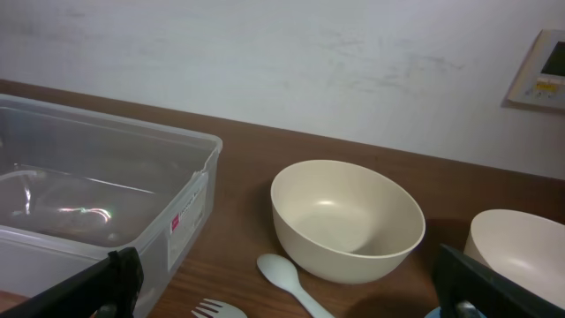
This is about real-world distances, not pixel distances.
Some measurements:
1. Work out how far the spot at (x=294, y=79) is from the spot at (x=223, y=268).
41.2 centimeters.
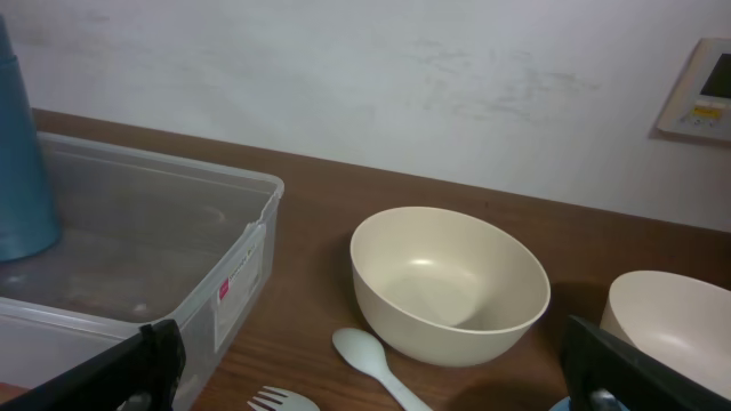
2. Work out how far the spot at (x=173, y=241) is from the spot at (x=375, y=275).
21.1 centimeters.
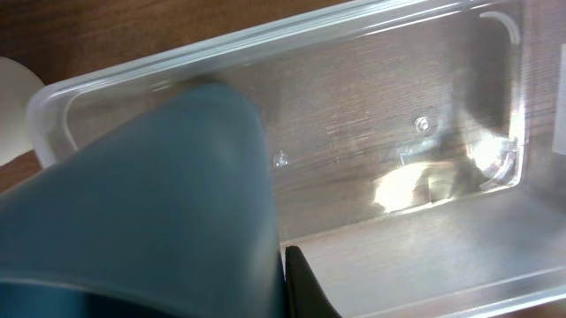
3. Work out how far the spot at (x=269, y=152) is from the spot at (x=116, y=77).
13.4 centimeters.
